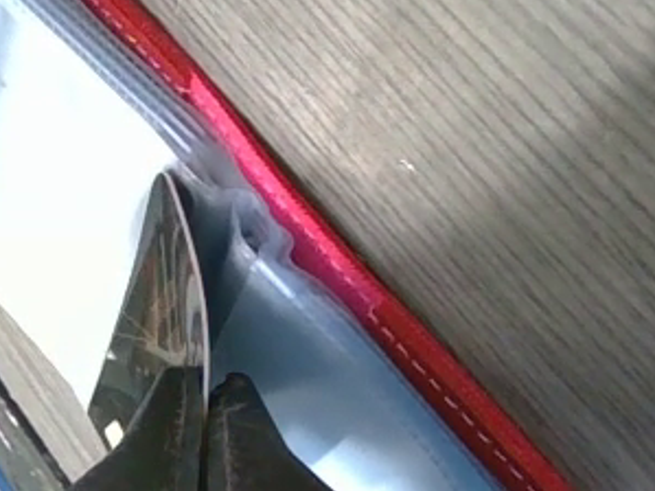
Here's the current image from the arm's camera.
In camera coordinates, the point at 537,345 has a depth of 5 inches.
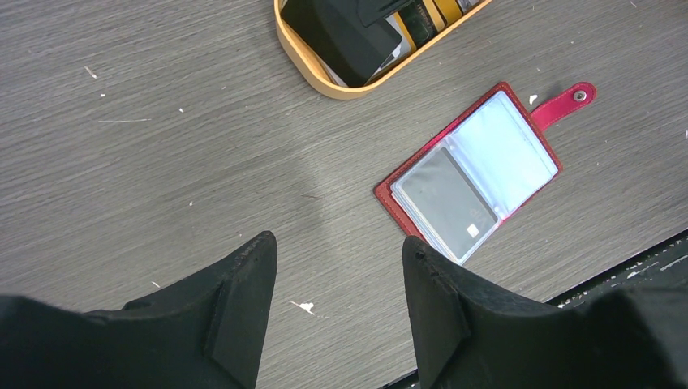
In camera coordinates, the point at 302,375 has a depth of 12 inches.
